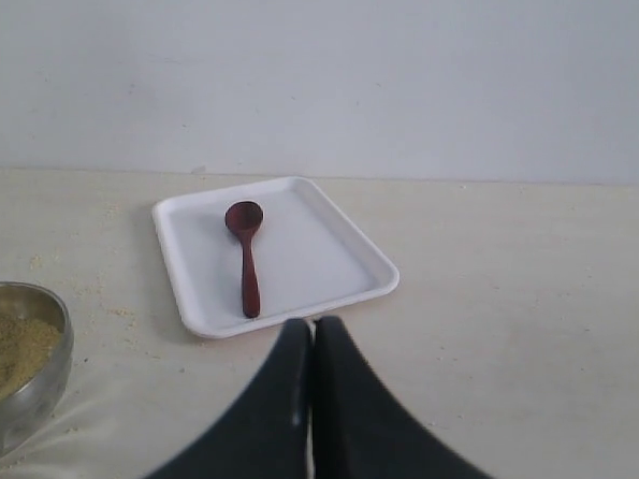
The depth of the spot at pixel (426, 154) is 0.667 m.
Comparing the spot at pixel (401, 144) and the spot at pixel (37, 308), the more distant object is the spot at pixel (401, 144).
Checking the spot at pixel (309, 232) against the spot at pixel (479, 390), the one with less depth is the spot at pixel (479, 390).
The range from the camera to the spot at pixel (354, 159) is 0.679 m.
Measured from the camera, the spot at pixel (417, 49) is 0.597 m away.
